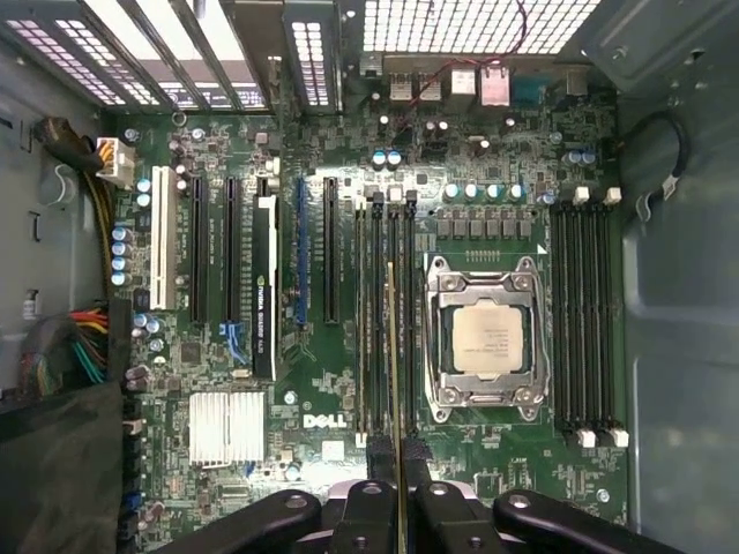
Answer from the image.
After the wrist spins the camera 180 degrees about its viewing axis, where does the silver heatsink appear, left or right?
Right.
To set a cup at the far right of the pair in the image, next to which object should it go, the silver heatsink or the square metal CPU socket?
The square metal CPU socket.
If the robot grabbed at the view's centre and missed the square metal CPU socket, on which side of the square metal CPU socket did that attempt land, left or right?
Left.
